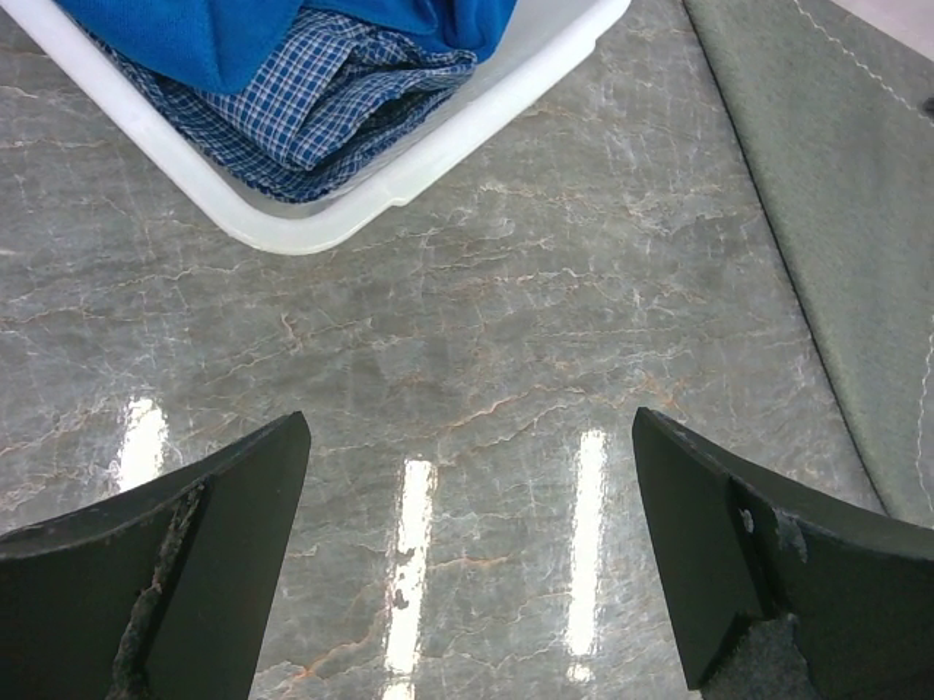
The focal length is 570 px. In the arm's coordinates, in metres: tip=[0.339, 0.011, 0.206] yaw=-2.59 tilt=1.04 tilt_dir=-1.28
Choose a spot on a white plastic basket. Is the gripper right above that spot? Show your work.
White plastic basket: pixel (552, 35)
Where the gripper would land: (337, 418)
Offset right in the image ≈ 0.087 m
Offset up in the image ≈ 0.194 m
Image right, in the arm's axes = (cos(yaw), sin(yaw)) = (cos(-2.59), sin(-2.59)) = (-0.852, -0.524)
Image up, in the arm's axes = (-sin(yaw), cos(yaw)) = (0.524, -0.852)
Move = offset right × image right + offset up × image up = 0.087 × (-0.852, -0.524) + 0.194 × (0.524, -0.852) = (0.028, -0.211) m
Target = tip + move = (0.339, 0.011) + (0.028, -0.211) = (0.367, -0.200) m
Length of the move = √(0.028² + (-0.211)²) = 0.213 m
Lined up (within 0.02 m)? 0.213 ≥ 0.02, so no
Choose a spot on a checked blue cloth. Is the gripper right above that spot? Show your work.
Checked blue cloth: pixel (345, 86)
Where the gripper would land: (337, 418)
Offset right in the image ≈ -0.013 m
Offset up in the image ≈ 0.161 m
Image right, in the arm's axes = (cos(yaw), sin(yaw)) = (cos(-2.59), sin(-2.59)) = (-0.852, -0.524)
Image up, in the arm's axes = (-sin(yaw), cos(yaw)) = (0.524, -0.852)
Move = offset right × image right + offset up × image up = -0.013 × (-0.852, -0.524) + 0.161 × (0.524, -0.852) = (0.095, -0.130) m
Target = tip + move = (0.339, 0.011) + (0.095, -0.130) = (0.434, -0.119) m
Length of the move = √(0.095² + (-0.130)²) = 0.161 m
Lined up (within 0.02 m)? 0.161 ≥ 0.02, so no
